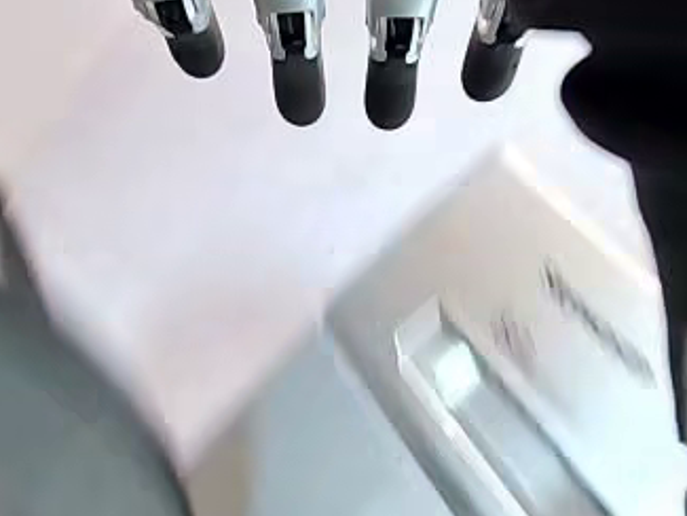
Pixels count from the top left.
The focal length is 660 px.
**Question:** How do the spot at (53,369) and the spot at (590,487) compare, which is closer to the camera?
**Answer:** spot at (53,369)

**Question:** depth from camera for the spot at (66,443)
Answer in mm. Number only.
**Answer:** 204

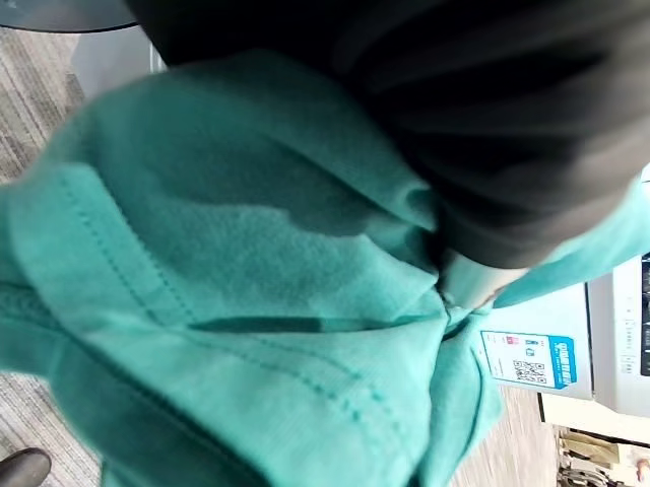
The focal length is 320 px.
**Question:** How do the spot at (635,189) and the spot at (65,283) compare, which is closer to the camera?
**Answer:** spot at (65,283)

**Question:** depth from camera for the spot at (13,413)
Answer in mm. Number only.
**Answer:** 442

